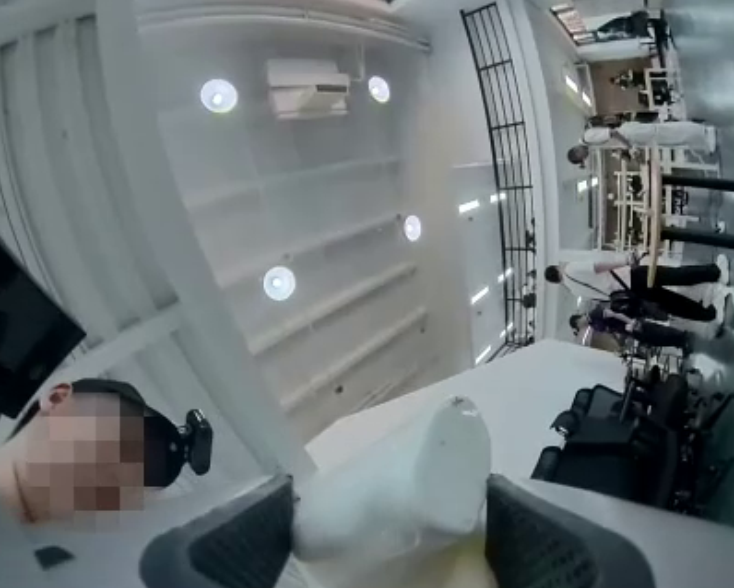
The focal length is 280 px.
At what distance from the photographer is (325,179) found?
18.886 feet

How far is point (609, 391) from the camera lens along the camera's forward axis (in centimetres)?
209.4

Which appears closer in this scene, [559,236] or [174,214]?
[174,214]

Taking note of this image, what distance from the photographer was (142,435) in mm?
295

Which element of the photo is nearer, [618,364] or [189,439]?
[189,439]

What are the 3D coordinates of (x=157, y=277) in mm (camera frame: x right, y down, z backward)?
(-1128, -126, -1344)

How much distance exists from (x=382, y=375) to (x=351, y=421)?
4059 mm

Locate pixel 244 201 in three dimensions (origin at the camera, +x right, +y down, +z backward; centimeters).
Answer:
(-215.6, -167.0, -477.4)

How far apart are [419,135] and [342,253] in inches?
143.59

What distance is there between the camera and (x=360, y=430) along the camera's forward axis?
127.30 inches

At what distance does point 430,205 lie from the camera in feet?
23.627

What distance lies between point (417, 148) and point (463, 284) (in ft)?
12.404

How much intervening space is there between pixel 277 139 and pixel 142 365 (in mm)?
4912

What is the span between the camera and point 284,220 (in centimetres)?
532.1

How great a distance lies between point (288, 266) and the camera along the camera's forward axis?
5.592 m

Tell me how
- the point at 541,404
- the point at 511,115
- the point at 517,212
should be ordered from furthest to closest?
the point at 517,212 → the point at 511,115 → the point at 541,404

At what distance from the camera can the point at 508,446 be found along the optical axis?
223.0cm

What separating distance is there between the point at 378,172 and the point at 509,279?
173.68 inches

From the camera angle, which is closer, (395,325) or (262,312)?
(262,312)

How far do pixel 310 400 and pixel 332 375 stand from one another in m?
0.812

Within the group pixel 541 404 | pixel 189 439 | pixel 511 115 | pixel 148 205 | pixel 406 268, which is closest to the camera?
pixel 189 439

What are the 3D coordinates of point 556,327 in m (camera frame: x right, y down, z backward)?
(4.413, 0.647, -5.689)

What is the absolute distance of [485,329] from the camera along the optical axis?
8.150m
